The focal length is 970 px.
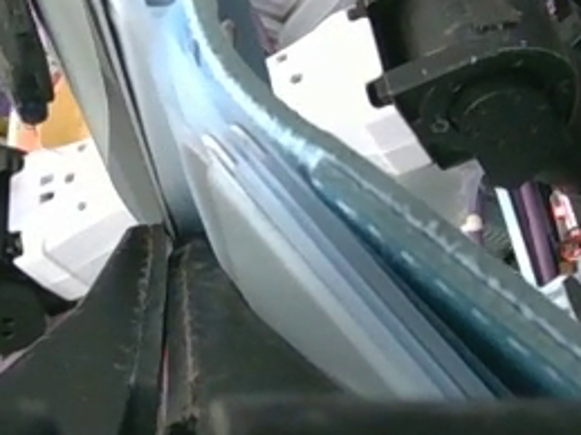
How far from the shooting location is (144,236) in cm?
13.5

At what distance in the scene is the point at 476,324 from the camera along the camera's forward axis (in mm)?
99

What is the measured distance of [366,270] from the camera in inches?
3.88

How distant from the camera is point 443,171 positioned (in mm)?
449

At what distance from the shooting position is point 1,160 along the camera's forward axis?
465 millimetres

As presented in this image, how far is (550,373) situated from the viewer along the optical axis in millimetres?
98

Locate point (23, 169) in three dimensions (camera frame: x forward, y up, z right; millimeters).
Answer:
(463, 24, -131)

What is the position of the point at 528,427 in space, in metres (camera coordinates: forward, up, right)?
(0.036, -0.007, 0.008)

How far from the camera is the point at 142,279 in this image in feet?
0.388

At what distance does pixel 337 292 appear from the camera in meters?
0.098

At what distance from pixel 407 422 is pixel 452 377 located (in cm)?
6.6

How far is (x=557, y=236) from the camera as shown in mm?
511

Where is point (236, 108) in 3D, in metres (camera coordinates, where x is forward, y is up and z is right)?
(0.095, 0.011, -0.005)
